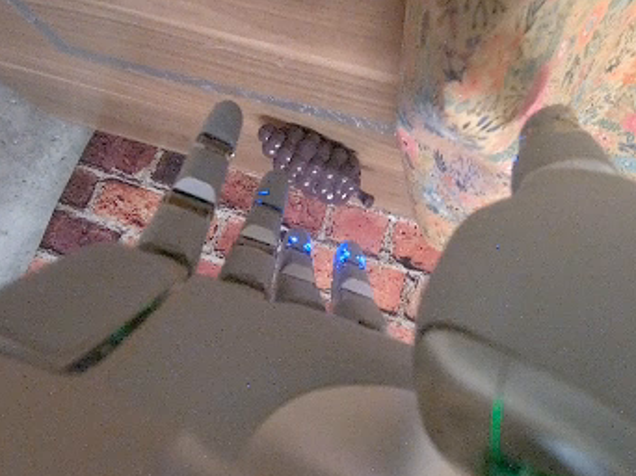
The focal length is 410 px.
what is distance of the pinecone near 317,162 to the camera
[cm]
Maybe 42.1cm.
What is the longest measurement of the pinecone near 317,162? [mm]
About 115mm, I think.
